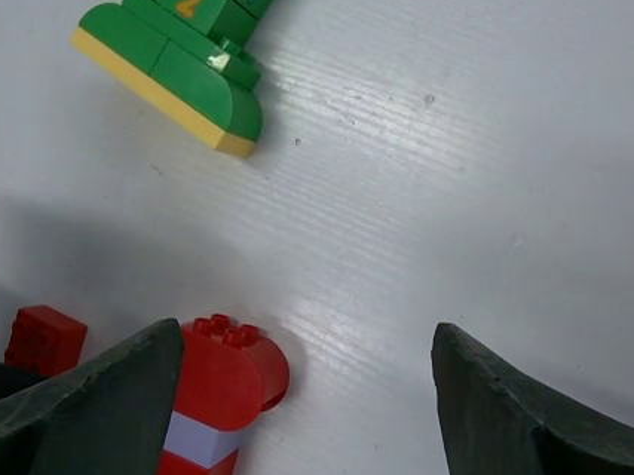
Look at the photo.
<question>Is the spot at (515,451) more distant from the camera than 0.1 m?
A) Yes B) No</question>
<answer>B)</answer>
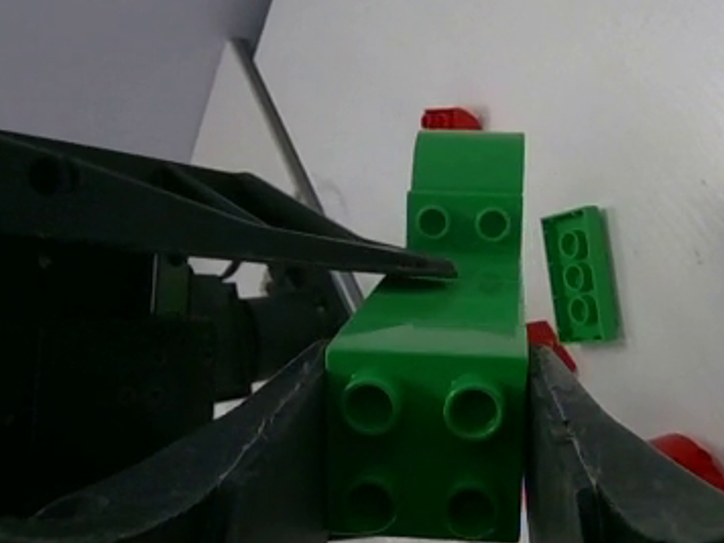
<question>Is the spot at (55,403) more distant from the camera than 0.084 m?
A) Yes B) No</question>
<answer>A)</answer>
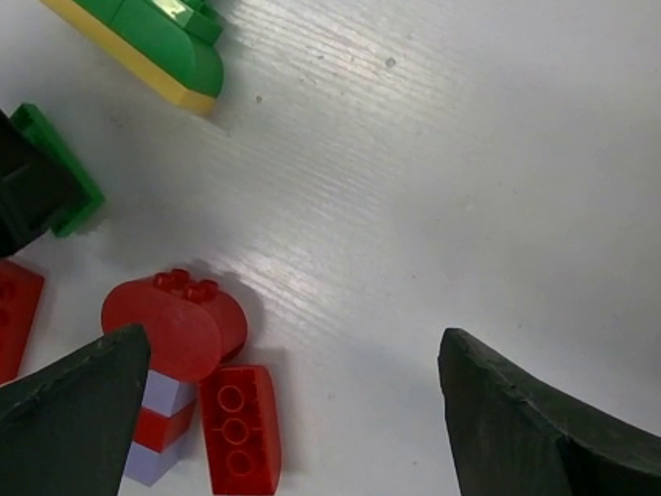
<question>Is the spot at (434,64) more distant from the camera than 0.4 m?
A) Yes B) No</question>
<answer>B)</answer>
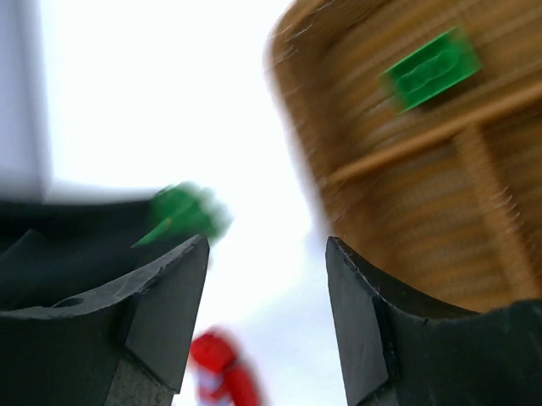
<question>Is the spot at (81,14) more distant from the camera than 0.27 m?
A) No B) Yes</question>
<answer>B)</answer>
